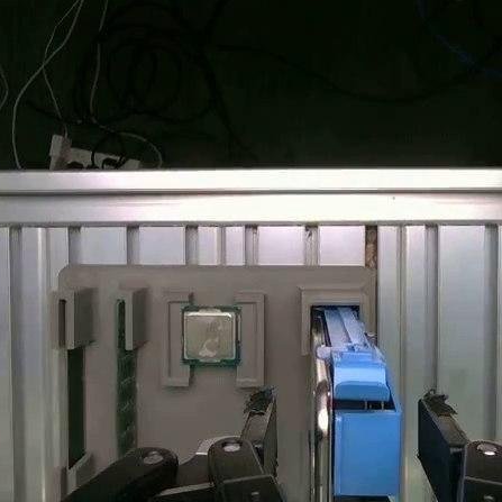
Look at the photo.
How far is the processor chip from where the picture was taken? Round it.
11 in

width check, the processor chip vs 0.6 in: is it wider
Yes

